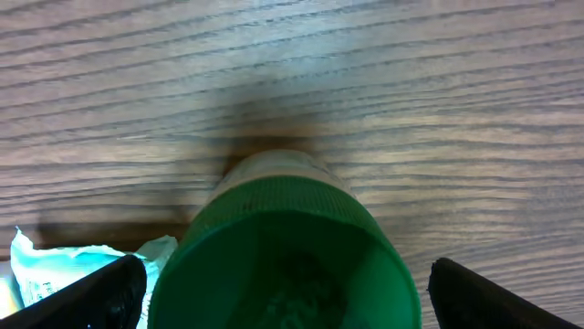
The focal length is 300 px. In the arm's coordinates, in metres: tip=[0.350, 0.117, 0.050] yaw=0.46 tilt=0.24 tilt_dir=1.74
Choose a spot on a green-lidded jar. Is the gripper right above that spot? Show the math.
Green-lidded jar: pixel (285, 263)
Spot straight below the gripper: (281, 210)
Gap right in the image: about -0.003 m
Gap up in the image: about 0.018 m (measured parallel to the ground, though from here the point appears below the landing spot)
Image right, in the arm's axes = (cos(yaw), sin(yaw)) = (cos(0.46), sin(0.46)) = (0.896, 0.444)
Image up, in the arm's axes = (-sin(yaw), cos(yaw)) = (-0.444, 0.896)
Move = gap right * image right + gap up * image up = -0.003 * (0.896, 0.444) + 0.018 * (-0.444, 0.896) = (-0.011, 0.015) m
New position = tip + move = (0.350, 0.117) + (-0.011, 0.015) = (0.339, 0.132) m
Length of the move = sqrt((-0.011)^2 + 0.015^2) = 0.019 m
Lined up (within 0.02 m)? 0.019 < 0.02, so yes
